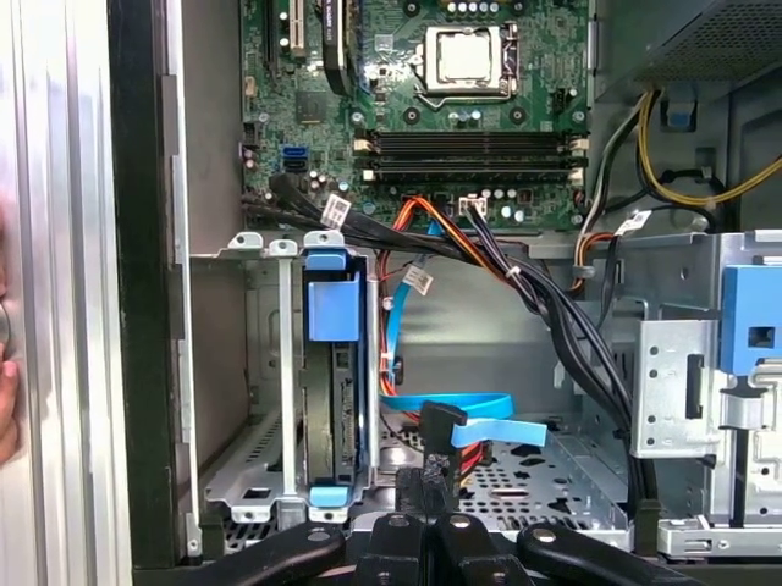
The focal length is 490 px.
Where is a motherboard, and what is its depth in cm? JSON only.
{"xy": [384, 100], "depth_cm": 33.8}
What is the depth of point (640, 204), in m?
0.35
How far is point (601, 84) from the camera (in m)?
0.34
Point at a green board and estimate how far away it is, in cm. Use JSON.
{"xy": [291, 106], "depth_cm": 34.0}
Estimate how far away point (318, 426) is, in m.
0.22
